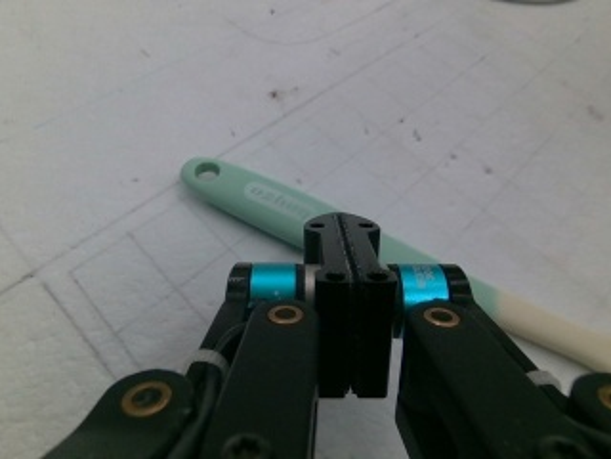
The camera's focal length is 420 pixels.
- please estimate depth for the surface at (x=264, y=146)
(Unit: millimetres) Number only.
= 153
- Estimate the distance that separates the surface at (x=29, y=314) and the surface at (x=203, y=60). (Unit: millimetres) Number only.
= 117
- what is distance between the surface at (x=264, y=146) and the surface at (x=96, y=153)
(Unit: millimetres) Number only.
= 58
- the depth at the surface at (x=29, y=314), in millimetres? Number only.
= 110
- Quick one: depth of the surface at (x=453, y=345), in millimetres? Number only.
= 63
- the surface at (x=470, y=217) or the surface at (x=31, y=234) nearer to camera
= surface at (x=31, y=234)
